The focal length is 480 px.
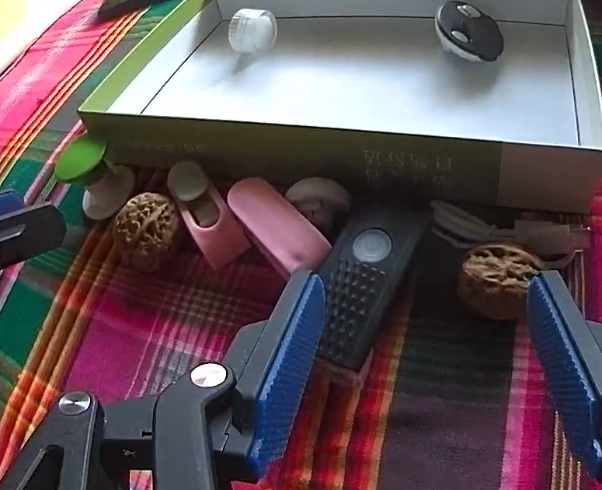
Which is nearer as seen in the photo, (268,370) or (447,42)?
(268,370)

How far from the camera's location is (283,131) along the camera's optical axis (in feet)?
0.59

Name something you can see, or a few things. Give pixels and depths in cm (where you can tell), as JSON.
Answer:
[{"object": "black-and-white disc", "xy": [468, 31], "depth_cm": 21.8}, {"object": "box", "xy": [588, 75]}, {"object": "black remote", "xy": [366, 285], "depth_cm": 14.8}, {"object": "white cap", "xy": [252, 29], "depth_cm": 26.1}]

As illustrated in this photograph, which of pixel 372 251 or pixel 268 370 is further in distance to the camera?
pixel 372 251

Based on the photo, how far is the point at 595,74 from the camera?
155 mm

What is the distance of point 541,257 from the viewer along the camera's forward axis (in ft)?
0.51

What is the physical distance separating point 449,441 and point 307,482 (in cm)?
4.6

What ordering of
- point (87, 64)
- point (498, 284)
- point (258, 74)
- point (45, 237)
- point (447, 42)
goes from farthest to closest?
point (87, 64)
point (258, 74)
point (447, 42)
point (45, 237)
point (498, 284)

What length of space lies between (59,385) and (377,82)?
21.2cm

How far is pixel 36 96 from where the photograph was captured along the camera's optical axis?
1.099 ft

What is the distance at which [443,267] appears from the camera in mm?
169

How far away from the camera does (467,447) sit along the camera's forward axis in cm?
13.2

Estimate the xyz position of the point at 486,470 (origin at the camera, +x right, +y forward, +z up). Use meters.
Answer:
(0.051, 0.126, -0.070)

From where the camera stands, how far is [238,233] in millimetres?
183

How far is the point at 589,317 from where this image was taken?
14.1cm

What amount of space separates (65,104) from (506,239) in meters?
0.31

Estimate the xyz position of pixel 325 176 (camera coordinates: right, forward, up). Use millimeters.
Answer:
(10, 195, 28)

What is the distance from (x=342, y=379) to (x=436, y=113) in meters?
0.13
